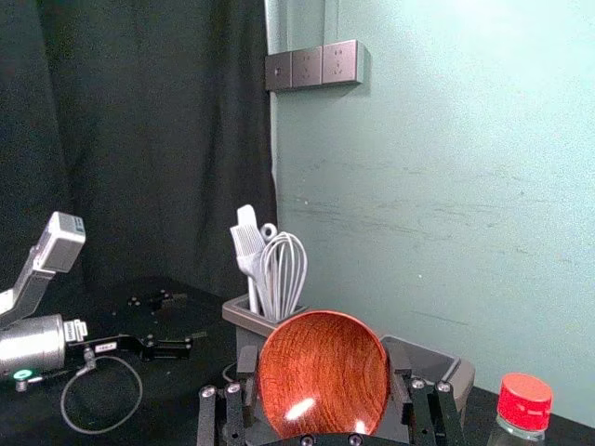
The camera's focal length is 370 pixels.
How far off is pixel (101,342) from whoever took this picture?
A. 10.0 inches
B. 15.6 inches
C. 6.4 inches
B

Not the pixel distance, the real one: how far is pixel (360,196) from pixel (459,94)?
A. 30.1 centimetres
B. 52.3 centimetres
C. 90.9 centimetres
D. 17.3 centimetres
A

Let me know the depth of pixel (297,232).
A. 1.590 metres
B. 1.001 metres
B

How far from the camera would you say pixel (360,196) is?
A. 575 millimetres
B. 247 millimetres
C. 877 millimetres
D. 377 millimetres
C

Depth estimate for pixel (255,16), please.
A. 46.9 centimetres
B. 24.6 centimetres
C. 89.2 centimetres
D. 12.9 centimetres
C

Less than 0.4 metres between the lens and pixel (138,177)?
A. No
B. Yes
A

